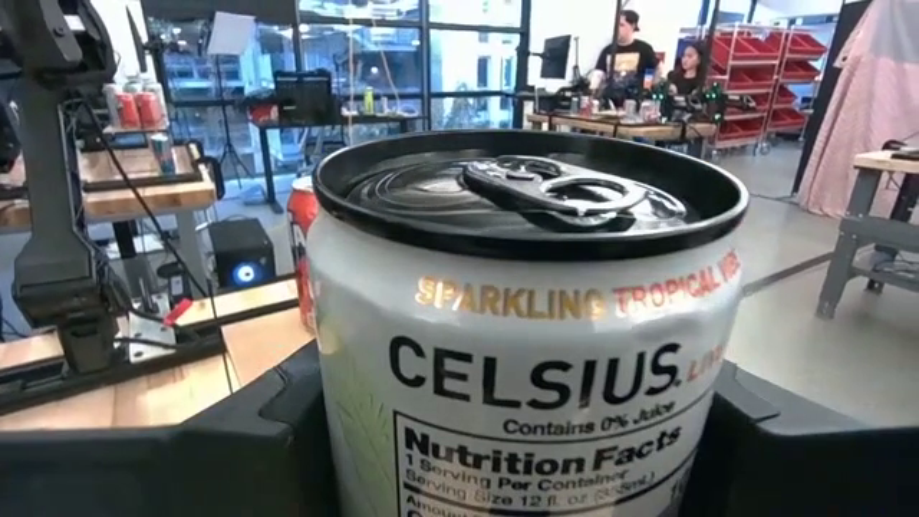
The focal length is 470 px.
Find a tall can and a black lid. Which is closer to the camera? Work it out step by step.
Tall can: at (302, 206), depth: about 34.0 cm
Black lid: at (503, 194), depth: about 6.1 cm
Comparison: 6.1 < 34.0
Answer: black lid
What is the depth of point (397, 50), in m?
4.65
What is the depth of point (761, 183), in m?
4.69
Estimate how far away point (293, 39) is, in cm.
423.9
